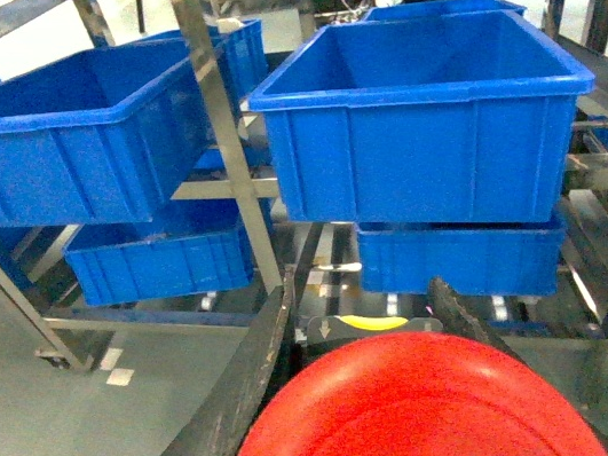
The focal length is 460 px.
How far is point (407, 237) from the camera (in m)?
0.986
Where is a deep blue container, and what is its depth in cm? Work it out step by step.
Position in the image: (421, 133)
Endpoints: (262, 116), (573, 116)
Apparent span = 573 - 262 = 311 px
Real span ≈ 33.7 cm
Distance from the camera = focal length · real span / apparent span = 460 · 33.7 / 311 = 49.8 cm
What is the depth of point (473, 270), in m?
1.007
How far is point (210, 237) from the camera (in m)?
1.066
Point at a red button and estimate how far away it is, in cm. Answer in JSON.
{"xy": [421, 408], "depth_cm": 6.5}
